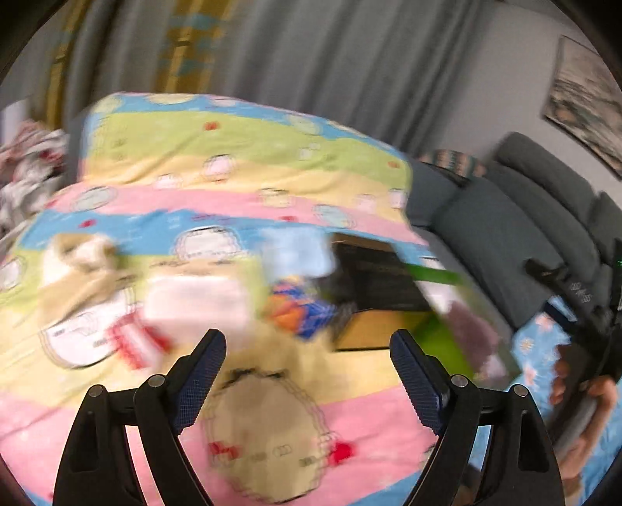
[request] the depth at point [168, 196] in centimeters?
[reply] 42.1 centimetres
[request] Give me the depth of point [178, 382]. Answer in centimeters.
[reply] 6.7 centimetres
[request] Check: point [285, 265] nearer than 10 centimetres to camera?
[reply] no
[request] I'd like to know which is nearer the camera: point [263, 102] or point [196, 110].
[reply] point [196, 110]
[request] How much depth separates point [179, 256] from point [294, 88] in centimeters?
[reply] 47.0 centimetres
